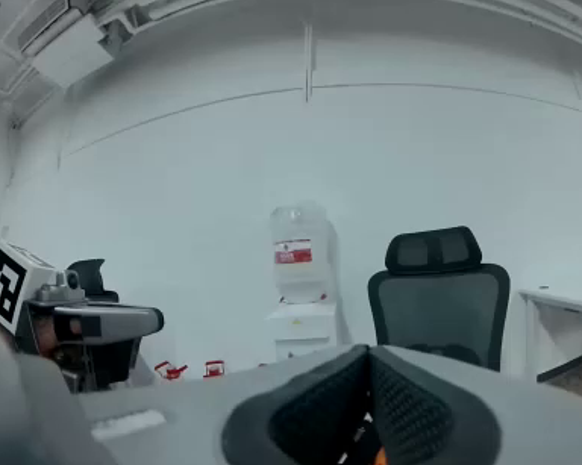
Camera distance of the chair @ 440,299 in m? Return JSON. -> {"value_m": 0.68}
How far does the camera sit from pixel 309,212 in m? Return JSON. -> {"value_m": 1.08}
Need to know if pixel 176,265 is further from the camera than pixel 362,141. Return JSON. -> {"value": true}
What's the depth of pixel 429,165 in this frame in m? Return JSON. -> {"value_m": 1.15}
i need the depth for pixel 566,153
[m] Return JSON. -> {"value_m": 0.87}
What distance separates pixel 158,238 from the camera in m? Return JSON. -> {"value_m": 1.53}
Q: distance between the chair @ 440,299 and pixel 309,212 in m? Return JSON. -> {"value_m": 0.68}
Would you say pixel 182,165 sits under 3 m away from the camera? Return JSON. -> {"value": true}
